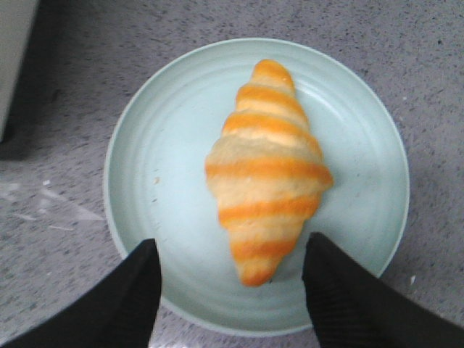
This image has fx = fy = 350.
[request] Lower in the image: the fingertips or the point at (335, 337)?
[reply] the point at (335, 337)
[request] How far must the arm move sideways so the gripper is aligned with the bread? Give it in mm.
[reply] 21 mm right
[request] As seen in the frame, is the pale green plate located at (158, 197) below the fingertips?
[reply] no
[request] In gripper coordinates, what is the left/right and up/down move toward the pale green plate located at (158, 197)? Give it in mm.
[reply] 54 mm left; 41 mm down
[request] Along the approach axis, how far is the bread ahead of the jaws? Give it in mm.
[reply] ~102 mm
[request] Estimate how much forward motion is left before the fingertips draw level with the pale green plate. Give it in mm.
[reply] ~135 mm
